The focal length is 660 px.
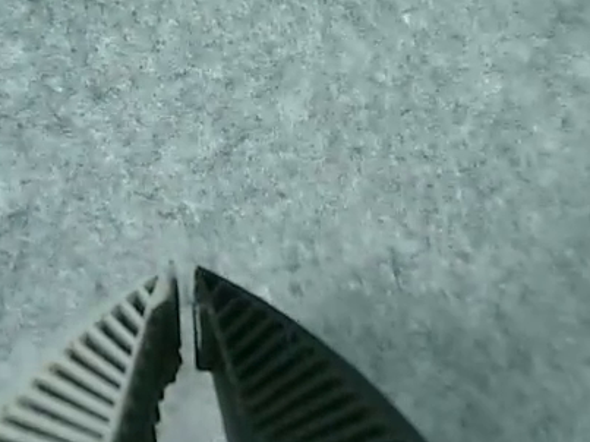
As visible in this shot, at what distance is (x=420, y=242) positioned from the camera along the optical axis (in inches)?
8.06

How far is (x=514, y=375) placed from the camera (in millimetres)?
205

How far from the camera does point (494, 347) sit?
0.205 metres

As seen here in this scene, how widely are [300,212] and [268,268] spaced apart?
0.77 inches

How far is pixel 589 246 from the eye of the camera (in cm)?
20.8

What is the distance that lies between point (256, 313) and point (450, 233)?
0.342 ft

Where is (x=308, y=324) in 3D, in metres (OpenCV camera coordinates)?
(0.004, 0.031, 0.201)

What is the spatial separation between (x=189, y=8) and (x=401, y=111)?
0.073 meters

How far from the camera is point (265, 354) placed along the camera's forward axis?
0.107 m

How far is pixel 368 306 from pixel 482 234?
1.62 inches

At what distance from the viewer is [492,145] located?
0.208 metres

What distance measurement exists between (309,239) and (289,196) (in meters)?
0.014

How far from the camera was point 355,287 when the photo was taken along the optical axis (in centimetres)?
20.3

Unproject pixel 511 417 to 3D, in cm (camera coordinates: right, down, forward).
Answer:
(6.4, 5.9, 20.4)

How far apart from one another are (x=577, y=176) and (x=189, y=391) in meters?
0.135

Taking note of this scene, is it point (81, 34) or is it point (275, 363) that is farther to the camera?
point (81, 34)

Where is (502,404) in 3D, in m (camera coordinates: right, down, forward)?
(0.062, 0.055, 0.204)

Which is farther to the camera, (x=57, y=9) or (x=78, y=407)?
(x=57, y=9)

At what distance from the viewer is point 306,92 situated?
0.204m

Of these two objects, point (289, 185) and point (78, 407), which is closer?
point (78, 407)

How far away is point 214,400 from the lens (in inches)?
7.77
